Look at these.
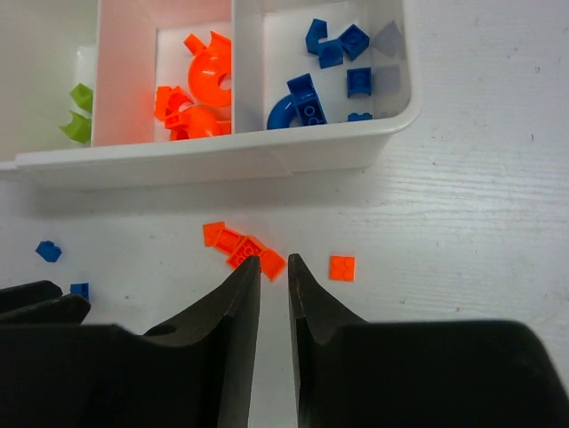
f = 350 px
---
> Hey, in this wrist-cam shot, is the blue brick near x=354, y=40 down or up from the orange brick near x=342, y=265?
up
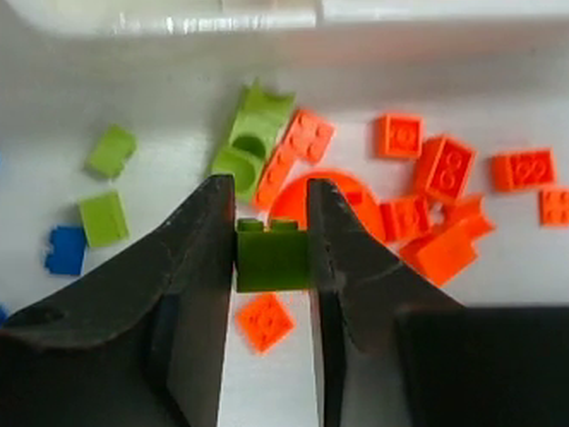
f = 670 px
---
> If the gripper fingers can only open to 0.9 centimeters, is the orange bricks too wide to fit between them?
yes
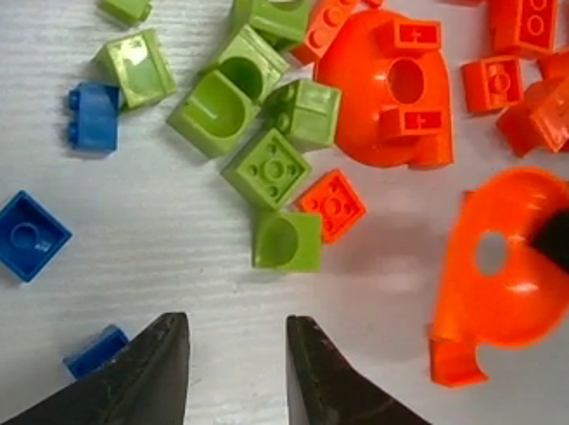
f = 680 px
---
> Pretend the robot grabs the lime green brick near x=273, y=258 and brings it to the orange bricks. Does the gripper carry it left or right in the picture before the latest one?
right
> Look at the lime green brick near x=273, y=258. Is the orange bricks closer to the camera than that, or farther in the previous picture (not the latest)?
farther
